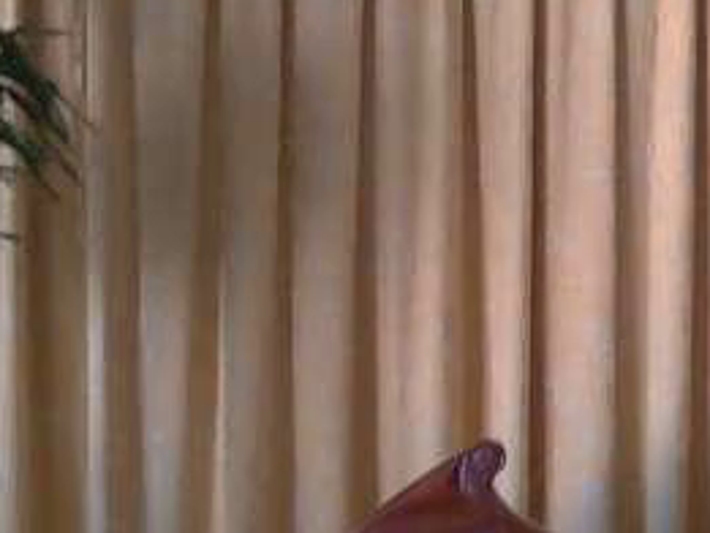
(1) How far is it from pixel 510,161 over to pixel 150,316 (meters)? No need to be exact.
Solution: 0.8 m
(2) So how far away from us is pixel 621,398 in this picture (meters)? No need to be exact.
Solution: 2.2 m
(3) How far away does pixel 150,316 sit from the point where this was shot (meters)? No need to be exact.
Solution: 2.4 m
